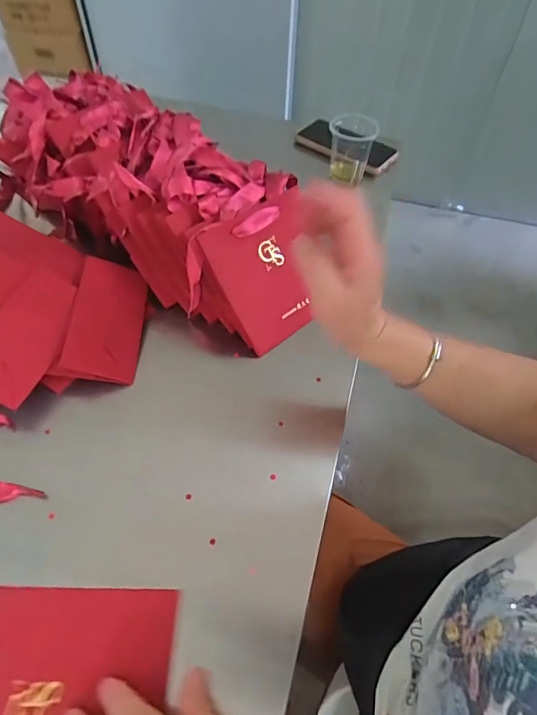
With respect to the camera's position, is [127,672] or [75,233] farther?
[75,233]

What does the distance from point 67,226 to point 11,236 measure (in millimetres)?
113

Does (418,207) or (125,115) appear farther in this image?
(418,207)

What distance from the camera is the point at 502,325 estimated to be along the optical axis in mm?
1820

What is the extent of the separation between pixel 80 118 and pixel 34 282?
0.218m

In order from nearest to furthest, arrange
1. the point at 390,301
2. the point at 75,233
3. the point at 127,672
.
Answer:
the point at 127,672 < the point at 75,233 < the point at 390,301

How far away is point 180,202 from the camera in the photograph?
0.469m

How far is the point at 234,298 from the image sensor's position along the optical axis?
464 millimetres

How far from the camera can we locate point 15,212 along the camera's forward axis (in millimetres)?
637

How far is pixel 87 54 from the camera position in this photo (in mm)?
1906

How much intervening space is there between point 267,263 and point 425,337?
0.626ft

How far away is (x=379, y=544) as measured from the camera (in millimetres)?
511

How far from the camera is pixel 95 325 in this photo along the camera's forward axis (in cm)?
46.1

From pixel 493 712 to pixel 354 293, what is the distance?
0.829 feet

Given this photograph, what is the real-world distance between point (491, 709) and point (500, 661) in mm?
22

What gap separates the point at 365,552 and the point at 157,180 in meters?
0.484

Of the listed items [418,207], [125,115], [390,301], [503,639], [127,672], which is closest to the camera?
[503,639]

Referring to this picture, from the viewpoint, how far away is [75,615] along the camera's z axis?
32.9 cm

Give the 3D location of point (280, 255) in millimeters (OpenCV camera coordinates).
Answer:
(14, -113, 490)

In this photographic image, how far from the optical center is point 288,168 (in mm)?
797

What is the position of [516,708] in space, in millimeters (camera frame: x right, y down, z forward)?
(117, 165, 207)

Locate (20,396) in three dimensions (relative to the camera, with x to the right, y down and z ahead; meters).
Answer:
(-0.229, 0.035, 0.409)
